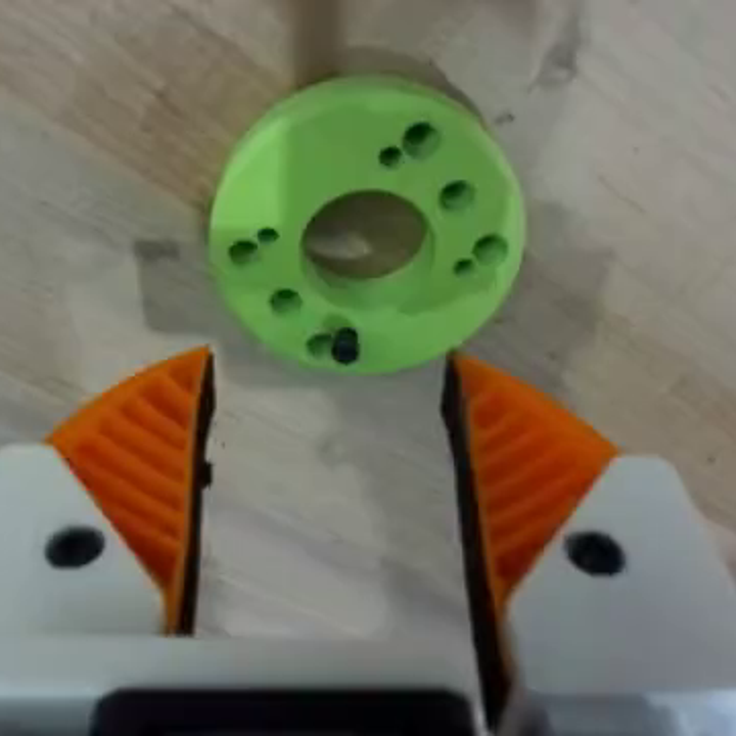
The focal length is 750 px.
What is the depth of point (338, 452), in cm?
28.0
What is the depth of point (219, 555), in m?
0.313
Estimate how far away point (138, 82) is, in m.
0.199
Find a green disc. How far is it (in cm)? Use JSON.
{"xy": [366, 133], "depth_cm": 19.0}
